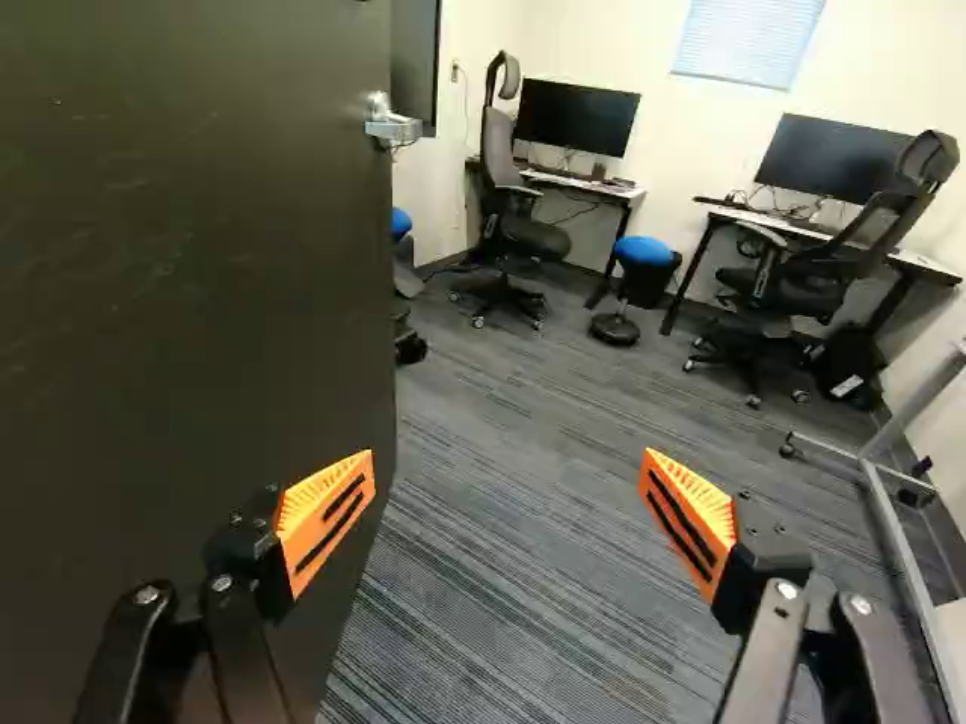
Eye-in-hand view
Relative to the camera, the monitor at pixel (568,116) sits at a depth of 243.0 centimeters.
